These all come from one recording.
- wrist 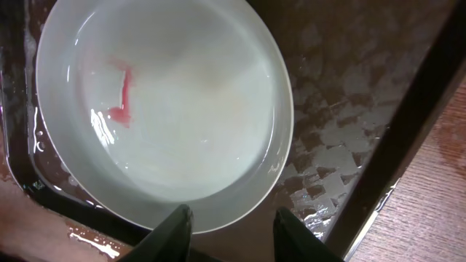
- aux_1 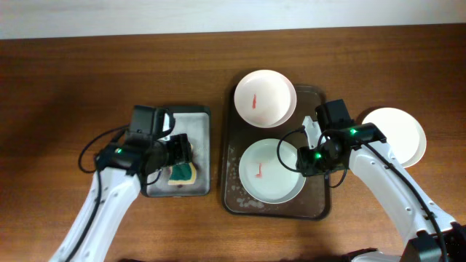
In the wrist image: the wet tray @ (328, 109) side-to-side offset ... Right by 64 mm
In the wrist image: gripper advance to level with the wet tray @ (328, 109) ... 75 mm
